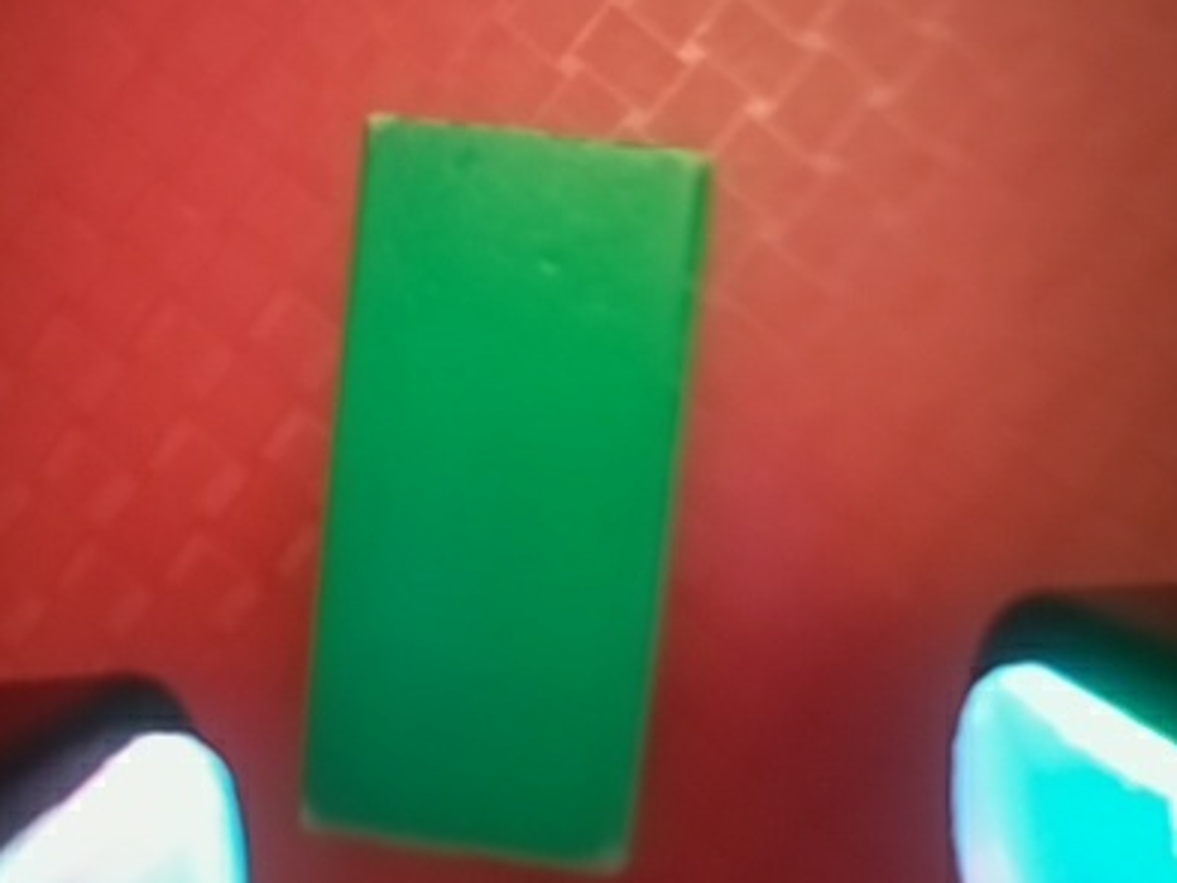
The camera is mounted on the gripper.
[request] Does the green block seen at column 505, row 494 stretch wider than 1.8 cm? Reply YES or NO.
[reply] YES
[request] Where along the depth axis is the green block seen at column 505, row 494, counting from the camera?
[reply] The camera is 3.3 in from the green block seen at column 505, row 494.
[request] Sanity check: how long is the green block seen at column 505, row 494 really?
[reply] I'd say 2.4 in.
